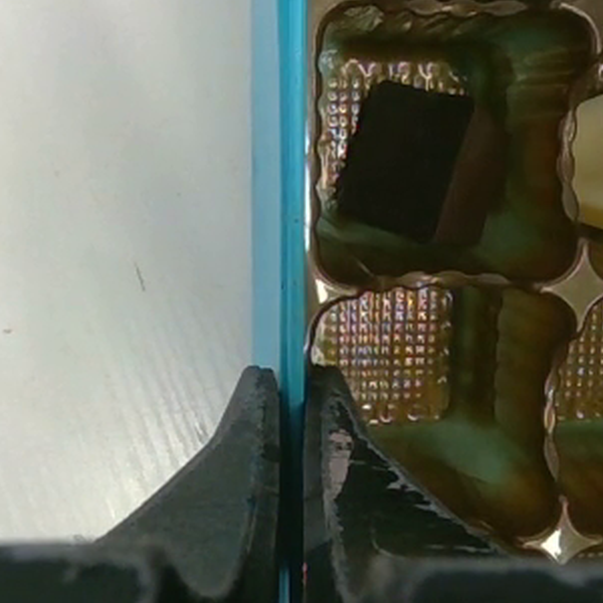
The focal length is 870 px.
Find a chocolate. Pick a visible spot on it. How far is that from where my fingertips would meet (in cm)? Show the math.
Where the fingertips would meet: at (297, 384), depth ~ 14.9 cm
Chocolate: at (429, 143), depth ~ 17.5 cm
Ahead = object depth - fingertip depth = 17.5 - 14.9 = 2.6 cm
Right of the fingertips ~ 2.6 cm
Down from the fingertips ~ -4.5 cm
Distance = sqrt(ahead**2 + right**2 + down**2) = sqrt(2.6**2 + 2.6**2 + (-4.5)**2) = 5.8 cm
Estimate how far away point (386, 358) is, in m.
0.19
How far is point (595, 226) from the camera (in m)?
0.19
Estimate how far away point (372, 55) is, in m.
0.18
